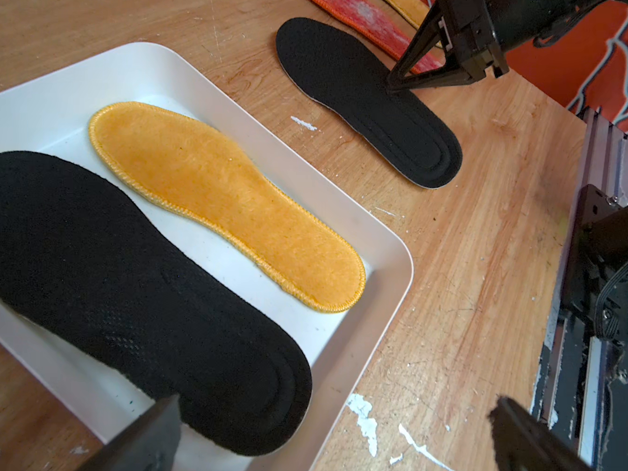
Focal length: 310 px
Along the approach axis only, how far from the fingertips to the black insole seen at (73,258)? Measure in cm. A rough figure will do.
Something like 9 cm.

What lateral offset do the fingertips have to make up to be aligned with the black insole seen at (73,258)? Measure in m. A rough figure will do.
That's 0.15 m to the left.

